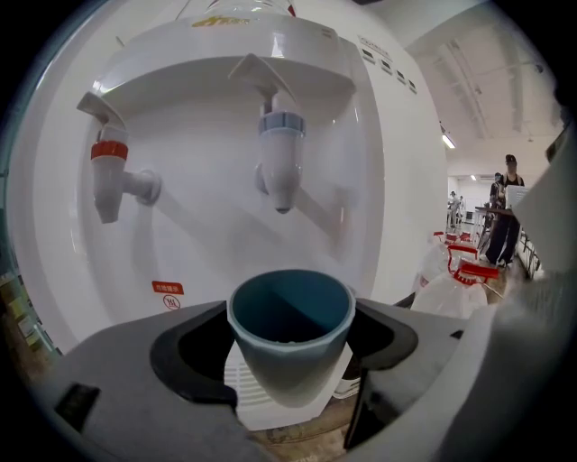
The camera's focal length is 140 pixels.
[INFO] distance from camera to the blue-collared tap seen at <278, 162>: 6.1 cm
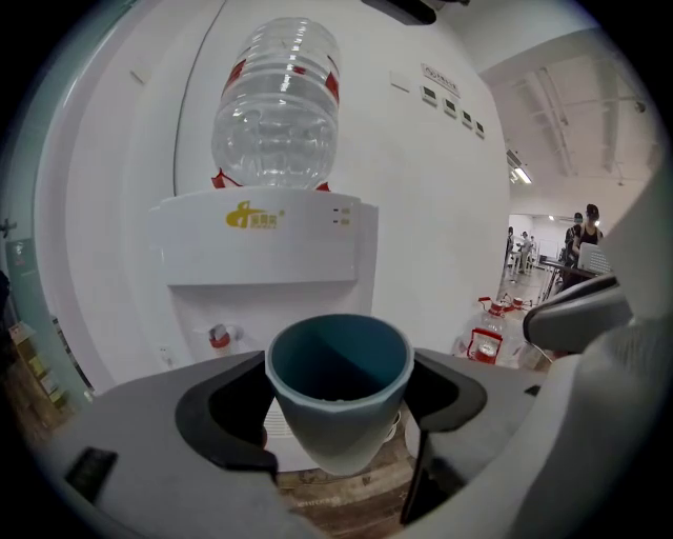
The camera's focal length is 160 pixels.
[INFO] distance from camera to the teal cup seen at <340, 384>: 10.3 cm
